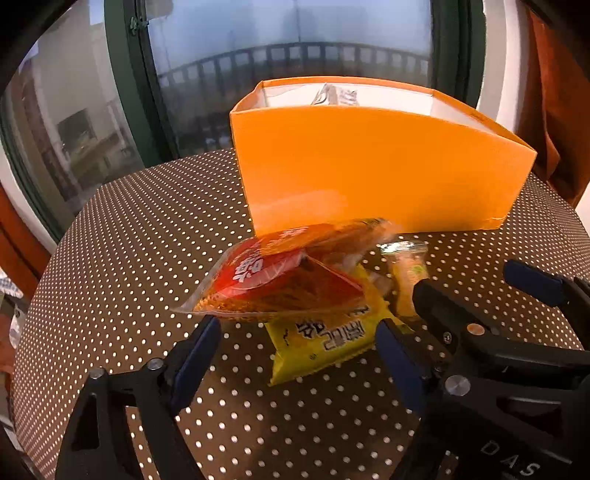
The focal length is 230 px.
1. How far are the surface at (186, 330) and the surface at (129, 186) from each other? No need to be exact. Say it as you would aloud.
Thirty-six centimetres
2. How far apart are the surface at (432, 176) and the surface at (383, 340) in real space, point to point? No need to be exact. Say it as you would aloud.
Fourteen centimetres
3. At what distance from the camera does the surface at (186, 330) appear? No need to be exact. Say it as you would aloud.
Sixteen centimetres
